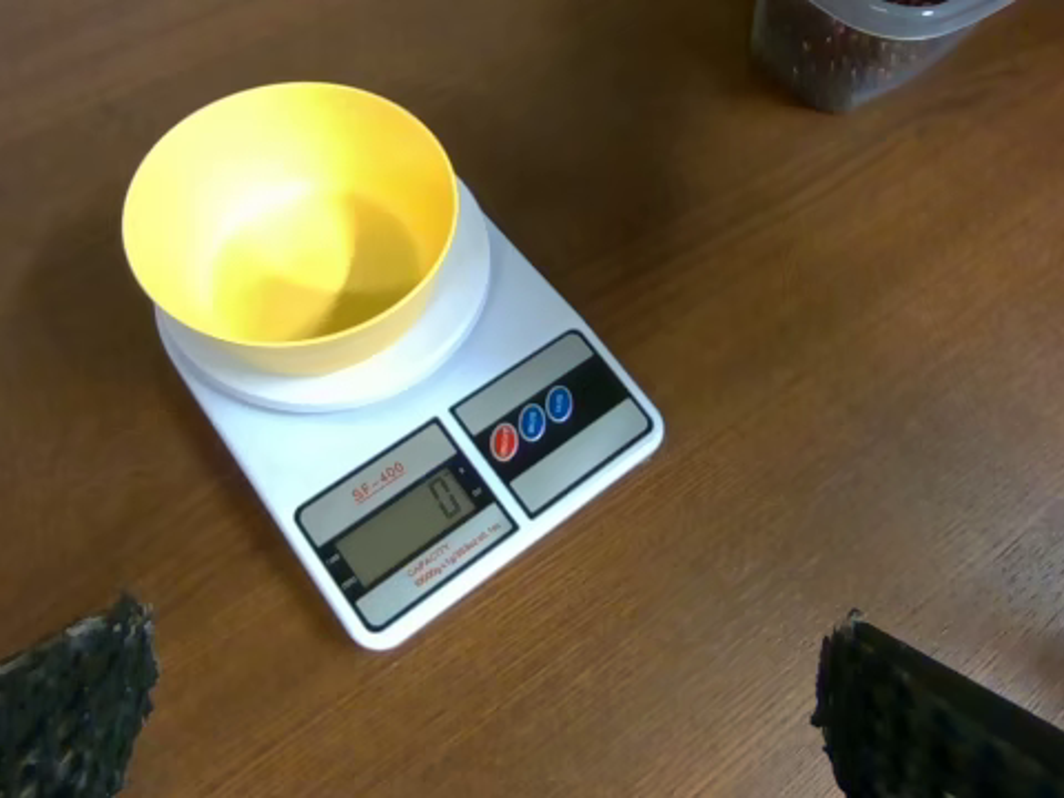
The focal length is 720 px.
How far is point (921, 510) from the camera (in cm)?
31.1
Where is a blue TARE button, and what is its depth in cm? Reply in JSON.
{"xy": [557, 400], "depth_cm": 30.3}
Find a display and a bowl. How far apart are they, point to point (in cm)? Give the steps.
Display: pixel (435, 506), depth ≈ 28.3 cm
Bowl: pixel (291, 191), depth ≈ 31.0 cm
Difference in the image plane ≈ 14.7 cm
Depth difference = 31.0 - 28.3 = 2.7 cm
Distance = sqrt(difference in the image plane^2 + depth difference^2) = sqrt(14.7^2 + 2.7^2) = 14.9 cm
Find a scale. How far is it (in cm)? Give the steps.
Position in the image: (424, 455)
Edge pixels: (257, 491), (552, 290)
Apparent span = sqrt((552 - 257)^2 + (491 - 290)^2) = 357 px
True span ≈ 15.1 cm
Depth = focal length * true span / apparent span = 720 * 15.1 / 357 = 30.5 cm
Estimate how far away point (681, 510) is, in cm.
30.5
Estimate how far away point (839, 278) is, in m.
0.363
